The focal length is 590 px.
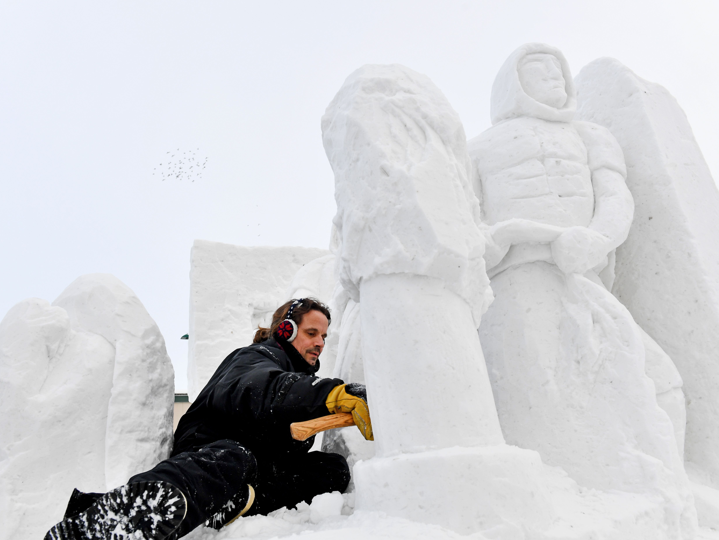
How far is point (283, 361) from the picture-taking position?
2.29m

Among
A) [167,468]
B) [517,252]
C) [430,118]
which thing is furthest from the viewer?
[517,252]

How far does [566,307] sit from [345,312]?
3.18 ft

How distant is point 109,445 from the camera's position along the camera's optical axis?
7.17ft

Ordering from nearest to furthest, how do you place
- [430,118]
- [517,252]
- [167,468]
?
[167,468], [430,118], [517,252]

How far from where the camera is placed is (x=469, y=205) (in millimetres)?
2134

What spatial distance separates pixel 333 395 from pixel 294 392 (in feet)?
0.40

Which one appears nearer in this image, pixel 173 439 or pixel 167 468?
pixel 167 468

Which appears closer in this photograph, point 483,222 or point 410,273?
point 410,273

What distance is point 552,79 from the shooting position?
118 inches

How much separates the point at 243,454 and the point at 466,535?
0.74 m

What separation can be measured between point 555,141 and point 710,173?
3.50 feet

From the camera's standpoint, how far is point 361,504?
1.77m

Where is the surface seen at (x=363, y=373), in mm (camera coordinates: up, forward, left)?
(-437, 2515, -16)

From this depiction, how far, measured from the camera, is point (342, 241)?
2.08 metres

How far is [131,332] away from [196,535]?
852mm

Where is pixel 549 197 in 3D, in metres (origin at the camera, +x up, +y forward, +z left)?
(0.33, 2.69, -0.85)

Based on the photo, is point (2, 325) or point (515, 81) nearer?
point (2, 325)

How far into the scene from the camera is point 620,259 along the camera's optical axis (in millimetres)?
3103

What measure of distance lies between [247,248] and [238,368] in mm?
5529

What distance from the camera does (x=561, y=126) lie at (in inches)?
116

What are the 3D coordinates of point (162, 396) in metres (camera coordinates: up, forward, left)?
(-0.51, 2.40, 0.80)

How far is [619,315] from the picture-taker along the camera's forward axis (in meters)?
2.42
